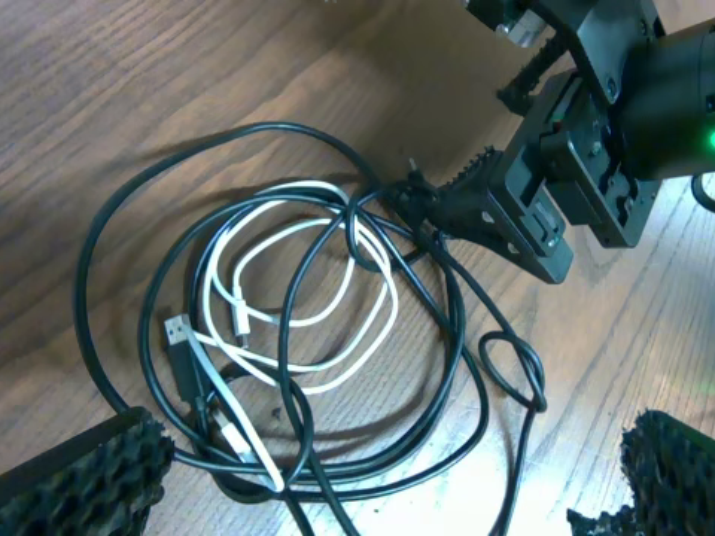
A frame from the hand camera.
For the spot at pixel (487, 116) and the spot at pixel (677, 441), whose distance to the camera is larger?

the spot at pixel (487, 116)

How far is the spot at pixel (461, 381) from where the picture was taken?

10.9 in

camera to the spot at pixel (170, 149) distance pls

10.4 in

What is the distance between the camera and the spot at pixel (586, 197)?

7.3 in

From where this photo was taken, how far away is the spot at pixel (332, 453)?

9.8 in

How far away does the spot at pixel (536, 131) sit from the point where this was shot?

7.4 in

